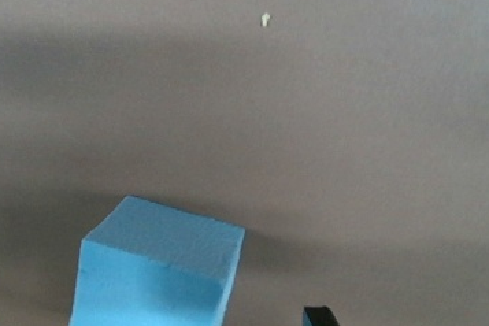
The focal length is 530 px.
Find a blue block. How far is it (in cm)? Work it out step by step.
Pixel: (156, 265)
Edge pixels: (76, 283), (220, 323)
Size in pixels = √((220 - 76)² + (323 - 283)²) = 149 px
True size ≈ 5.7 cm
Distance from the camera = focal length · true size / size in pixels = 530 · 5.7 / 149 = 20.3 cm
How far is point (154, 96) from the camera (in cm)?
24.6
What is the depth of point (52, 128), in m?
0.260
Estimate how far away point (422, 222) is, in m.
0.229
